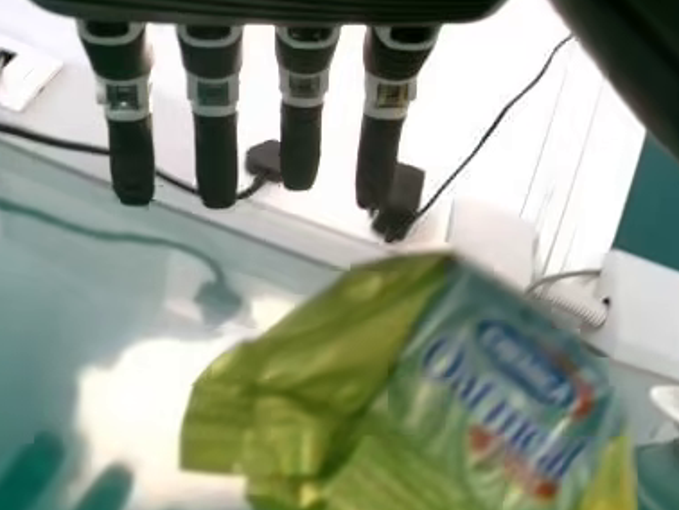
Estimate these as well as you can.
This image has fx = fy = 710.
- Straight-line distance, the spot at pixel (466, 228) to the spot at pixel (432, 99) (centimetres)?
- 12.1 cm
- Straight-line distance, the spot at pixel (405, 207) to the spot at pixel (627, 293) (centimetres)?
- 20.1 cm
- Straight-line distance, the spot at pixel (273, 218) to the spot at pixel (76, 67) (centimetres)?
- 24.2 cm
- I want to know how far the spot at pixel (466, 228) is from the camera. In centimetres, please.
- 54.7 cm
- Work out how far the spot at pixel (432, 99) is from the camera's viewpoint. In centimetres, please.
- 58.7 cm
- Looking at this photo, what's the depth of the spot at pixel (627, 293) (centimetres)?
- 55.1 cm
